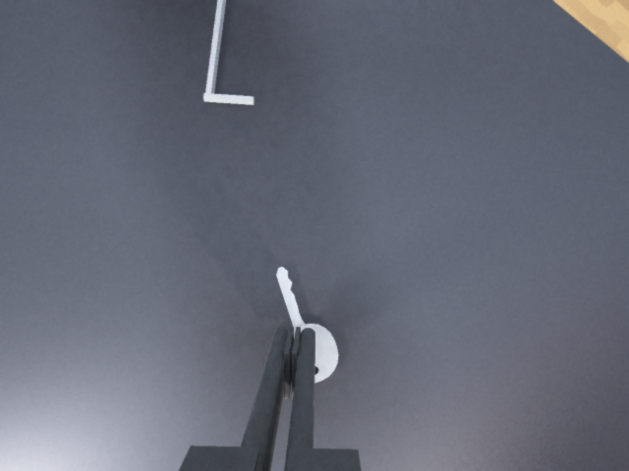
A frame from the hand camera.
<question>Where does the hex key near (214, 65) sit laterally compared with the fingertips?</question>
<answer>From here, 2 inches to the left.</answer>
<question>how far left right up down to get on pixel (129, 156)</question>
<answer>The move is 4 inches to the left and 3 inches up.</answer>
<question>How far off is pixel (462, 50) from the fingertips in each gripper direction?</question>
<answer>To get to pixel (462, 50): 4 inches to the right, 6 inches up and 3 inches forward.</answer>
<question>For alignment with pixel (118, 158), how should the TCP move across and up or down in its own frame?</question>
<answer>Move 4 inches to the left and 3 inches up to align with pixel (118, 158).</answer>
